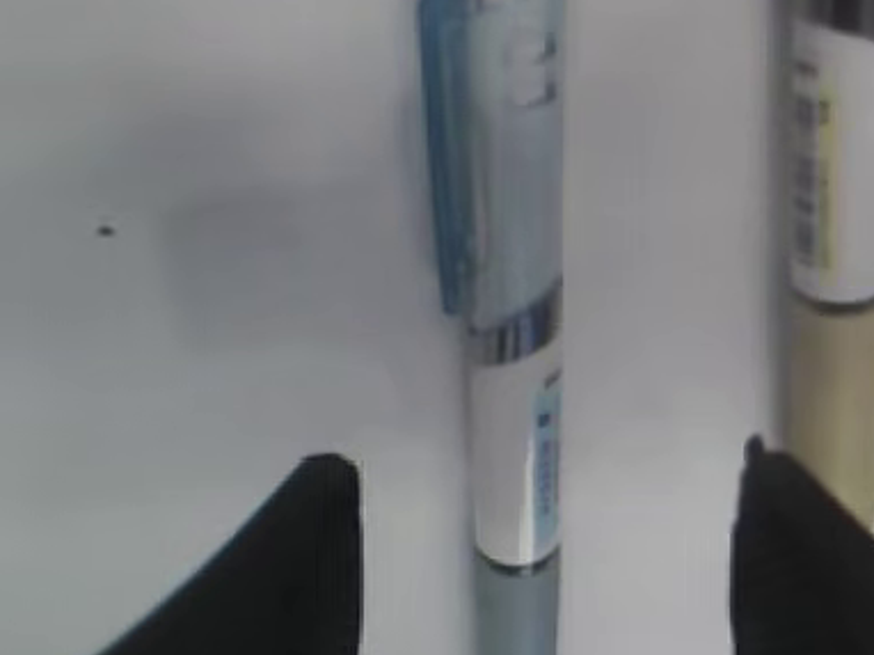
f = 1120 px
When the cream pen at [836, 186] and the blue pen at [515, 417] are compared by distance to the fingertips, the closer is the blue pen.
